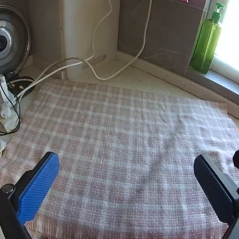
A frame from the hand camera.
Camera distance of the white cutting board at pixel 90,30? Use a full sentence.
The white cutting board at pixel 90,30 sits 50.7 cm from the camera.

distance from the green soap bottle at pixel 207,43 to the white cutting board at pixel 90,30? Use a full sentence.
The distance from the green soap bottle at pixel 207,43 to the white cutting board at pixel 90,30 is 43.6 cm.

From this vantage point, how far off is point 129,129? Use a full sentence.
Relative to the camera, point 129,129 sits at a depth of 43.2 cm.

How far away from the viewer does point 162,47 sit? Use a full sentence.
Point 162,47 has a depth from the camera of 57.7 cm.

Depth comparison between point 168,147 and the green soap bottle at pixel 207,43: which is farther? Use a full sentence.
Between point 168,147 and the green soap bottle at pixel 207,43, the more distant from the lens is the green soap bottle at pixel 207,43.

